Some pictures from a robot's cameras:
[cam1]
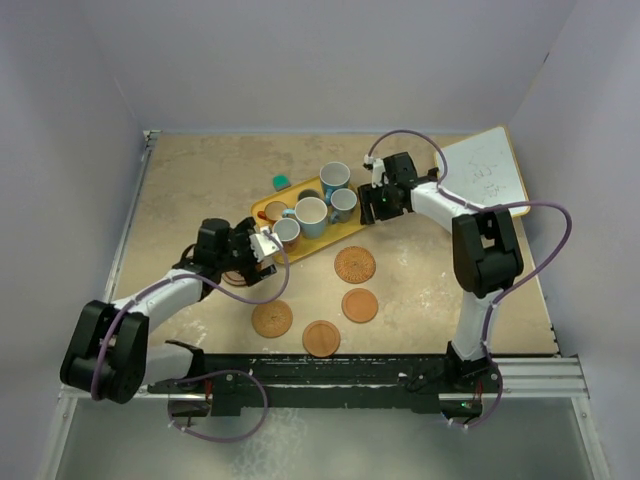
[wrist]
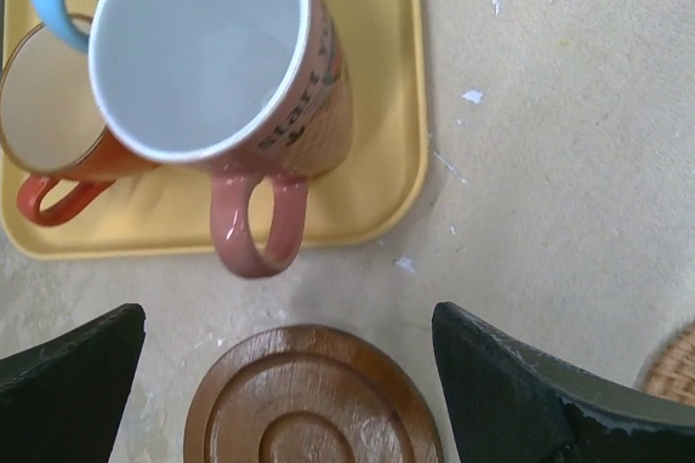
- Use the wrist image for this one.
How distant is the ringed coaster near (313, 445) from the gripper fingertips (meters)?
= 0.073
